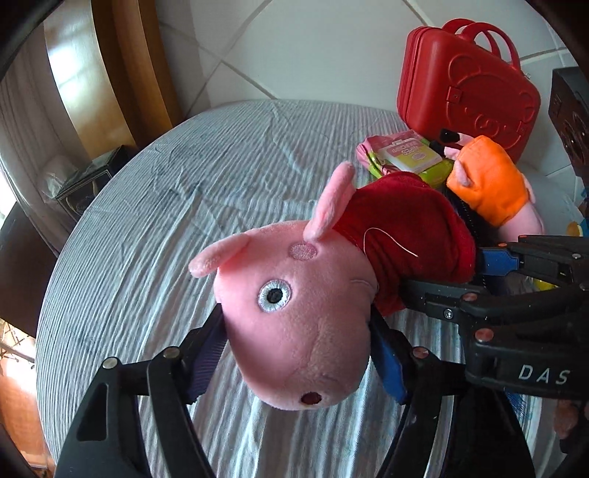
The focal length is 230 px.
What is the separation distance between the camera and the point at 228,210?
25.8 cm

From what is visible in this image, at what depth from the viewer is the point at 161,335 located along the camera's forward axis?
6.94 inches

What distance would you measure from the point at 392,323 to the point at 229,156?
12.59 inches

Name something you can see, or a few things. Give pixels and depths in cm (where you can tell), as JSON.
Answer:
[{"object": "orange dress", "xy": [485, 183]}, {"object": "red dress", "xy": [408, 229], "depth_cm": 11.5}, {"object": "red toy case", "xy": [464, 85]}, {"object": "round striped table", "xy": [165, 191], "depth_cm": 29.0}]

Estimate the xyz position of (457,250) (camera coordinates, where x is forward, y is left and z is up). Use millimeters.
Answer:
(114, -102, -2)

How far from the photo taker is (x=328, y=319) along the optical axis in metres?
0.083

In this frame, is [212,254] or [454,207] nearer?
[212,254]

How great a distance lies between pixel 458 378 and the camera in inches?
2.14

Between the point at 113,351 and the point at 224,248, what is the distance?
202 mm

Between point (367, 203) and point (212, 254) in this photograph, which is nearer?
point (212, 254)

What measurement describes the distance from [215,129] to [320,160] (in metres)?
0.239

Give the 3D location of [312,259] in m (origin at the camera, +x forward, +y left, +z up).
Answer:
(0.098, -0.008, -0.005)

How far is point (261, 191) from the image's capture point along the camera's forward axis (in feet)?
0.897

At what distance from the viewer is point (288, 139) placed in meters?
0.342

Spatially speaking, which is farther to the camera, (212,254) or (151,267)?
(151,267)

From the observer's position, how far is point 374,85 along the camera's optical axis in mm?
393

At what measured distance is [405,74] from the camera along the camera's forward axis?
0.890ft

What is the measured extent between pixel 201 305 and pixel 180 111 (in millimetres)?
564
